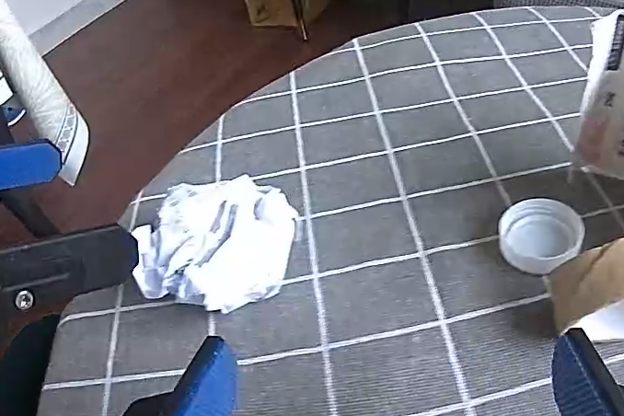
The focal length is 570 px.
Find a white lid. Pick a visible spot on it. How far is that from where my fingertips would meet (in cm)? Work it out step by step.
Where the fingertips would meet: at (397, 345), depth ~ 12.9 cm
White lid: at (540, 231), depth ~ 21.1 cm
Forward = object depth - fingertip depth = 21.1 - 12.9 = 8.2 cm
Right of the fingertips ~ 5.5 cm
Down from the fingertips ~ -2.1 cm
Distance = sqrt(forward**2 + right**2 + down**2) = sqrt(8.2**2 + 5.5**2 + (-2.1)**2) = 10.1 cm
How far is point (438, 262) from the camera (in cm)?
20.7
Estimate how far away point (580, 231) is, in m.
0.201
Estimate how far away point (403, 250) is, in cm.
21.3
